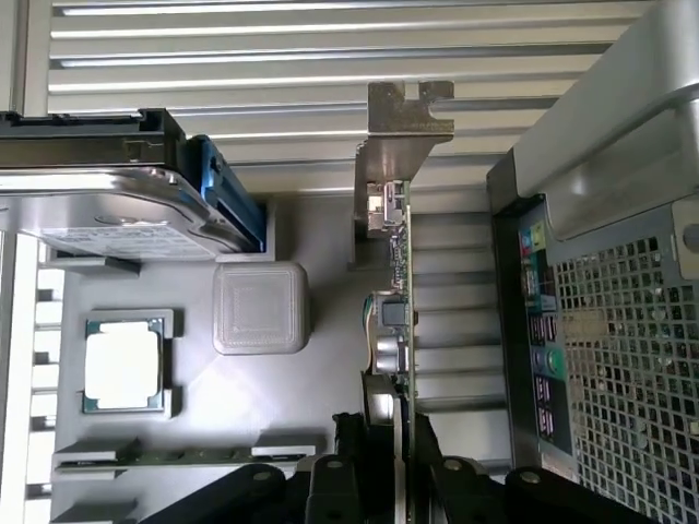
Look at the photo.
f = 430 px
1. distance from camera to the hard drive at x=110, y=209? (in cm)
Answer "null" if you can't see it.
about 15.2 cm
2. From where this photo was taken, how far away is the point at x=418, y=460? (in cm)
about 11.6 cm
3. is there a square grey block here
yes
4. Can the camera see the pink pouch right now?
no
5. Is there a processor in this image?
yes
